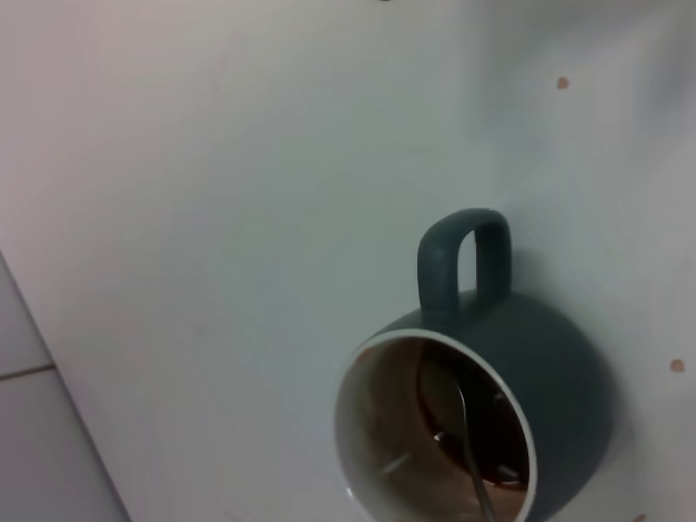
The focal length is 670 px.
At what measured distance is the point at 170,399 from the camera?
1.423 ft

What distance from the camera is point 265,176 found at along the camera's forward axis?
0.374m

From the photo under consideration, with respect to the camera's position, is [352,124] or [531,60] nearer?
[531,60]

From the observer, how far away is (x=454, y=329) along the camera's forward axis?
0.762ft

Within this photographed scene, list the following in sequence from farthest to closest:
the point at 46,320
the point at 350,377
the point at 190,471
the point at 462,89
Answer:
1. the point at 46,320
2. the point at 190,471
3. the point at 462,89
4. the point at 350,377

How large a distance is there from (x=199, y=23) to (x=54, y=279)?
22.0cm

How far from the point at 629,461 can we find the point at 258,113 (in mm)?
250

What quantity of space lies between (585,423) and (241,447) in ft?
0.728

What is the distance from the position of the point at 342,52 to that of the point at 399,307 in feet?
0.427

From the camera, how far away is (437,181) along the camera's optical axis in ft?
1.039

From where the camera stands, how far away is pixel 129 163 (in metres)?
0.436

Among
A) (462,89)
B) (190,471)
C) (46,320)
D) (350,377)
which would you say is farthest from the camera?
(46,320)

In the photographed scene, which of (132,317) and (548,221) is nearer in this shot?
(548,221)

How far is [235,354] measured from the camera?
399 millimetres

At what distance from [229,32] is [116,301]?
194 millimetres

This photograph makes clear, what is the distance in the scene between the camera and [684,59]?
0.841 ft

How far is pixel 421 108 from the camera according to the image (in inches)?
12.53

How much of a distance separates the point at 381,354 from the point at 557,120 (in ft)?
0.403

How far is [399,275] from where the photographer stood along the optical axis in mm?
333

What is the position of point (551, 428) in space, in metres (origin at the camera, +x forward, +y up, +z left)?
(0.223, -0.055, -0.066)

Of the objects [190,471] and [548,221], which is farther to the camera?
[190,471]

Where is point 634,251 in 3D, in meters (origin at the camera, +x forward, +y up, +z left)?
(0.272, 0.004, -0.114)

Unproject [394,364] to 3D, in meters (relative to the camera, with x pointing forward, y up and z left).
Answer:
(0.281, -0.043, -0.019)
